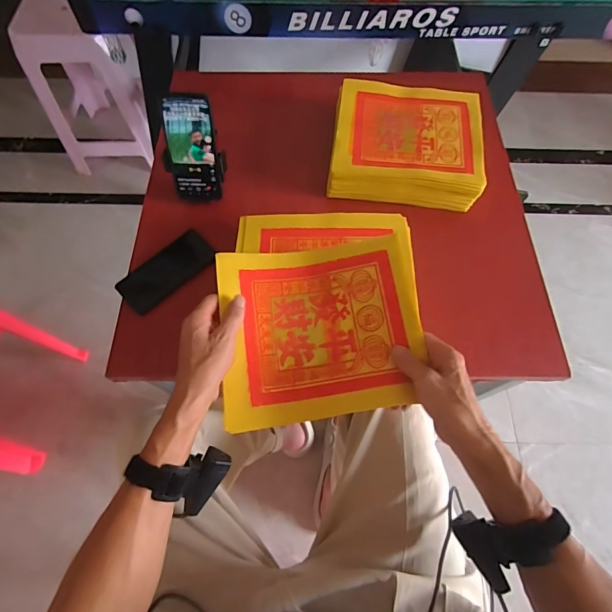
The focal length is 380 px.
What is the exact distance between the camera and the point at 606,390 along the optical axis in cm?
111.5

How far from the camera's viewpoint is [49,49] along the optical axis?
1.078 meters

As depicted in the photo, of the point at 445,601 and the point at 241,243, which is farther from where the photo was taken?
the point at 241,243

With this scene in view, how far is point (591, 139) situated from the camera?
1.582m

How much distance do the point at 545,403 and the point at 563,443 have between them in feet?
0.365

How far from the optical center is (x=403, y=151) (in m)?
0.663

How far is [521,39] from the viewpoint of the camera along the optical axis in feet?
2.672

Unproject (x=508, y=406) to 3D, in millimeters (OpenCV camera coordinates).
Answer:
(588, 292, 1093)

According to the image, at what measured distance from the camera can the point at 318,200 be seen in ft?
2.341

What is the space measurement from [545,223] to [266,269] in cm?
128.7

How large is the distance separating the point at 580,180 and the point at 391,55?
91.0 cm

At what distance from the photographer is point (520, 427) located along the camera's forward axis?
41.71 inches

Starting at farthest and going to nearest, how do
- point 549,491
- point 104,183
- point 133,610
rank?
point 104,183
point 549,491
point 133,610

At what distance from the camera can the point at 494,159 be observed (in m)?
0.730

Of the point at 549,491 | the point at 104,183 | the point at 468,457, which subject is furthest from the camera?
the point at 104,183

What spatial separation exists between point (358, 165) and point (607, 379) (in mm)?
1094

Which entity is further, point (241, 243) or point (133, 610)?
point (241, 243)

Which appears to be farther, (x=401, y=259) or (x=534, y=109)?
(x=534, y=109)

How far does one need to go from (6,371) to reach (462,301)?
1144 millimetres

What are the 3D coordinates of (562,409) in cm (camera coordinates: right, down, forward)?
(74.2, 29.9, 108.8)

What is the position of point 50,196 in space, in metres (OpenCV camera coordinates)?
(-0.921, -0.393, 1.353)

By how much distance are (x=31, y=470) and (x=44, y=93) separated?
1.069 m

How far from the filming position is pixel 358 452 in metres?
0.565
